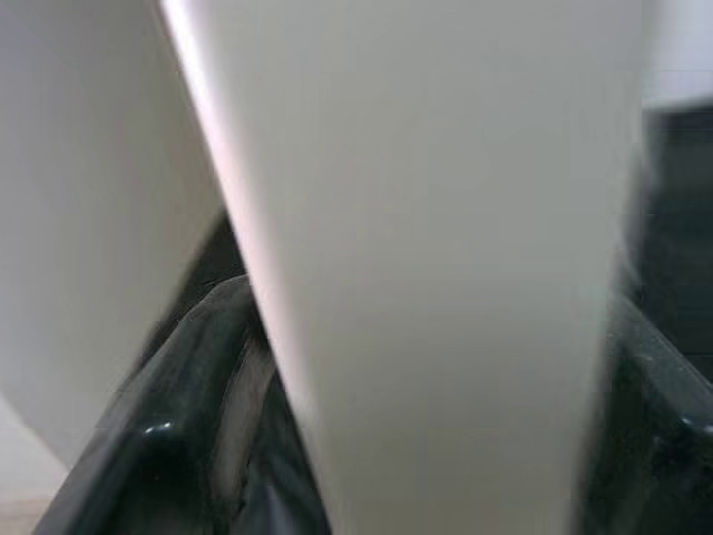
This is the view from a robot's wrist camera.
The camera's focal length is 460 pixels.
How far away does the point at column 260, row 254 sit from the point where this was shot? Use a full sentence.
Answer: The depth of the point at column 260, row 254 is 0.058 m.
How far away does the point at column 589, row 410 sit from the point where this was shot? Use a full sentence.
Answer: The depth of the point at column 589, row 410 is 0.064 m.
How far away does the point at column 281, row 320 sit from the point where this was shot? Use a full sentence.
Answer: The depth of the point at column 281, row 320 is 0.062 m.
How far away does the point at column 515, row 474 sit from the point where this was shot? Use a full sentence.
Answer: The depth of the point at column 515, row 474 is 0.066 m.
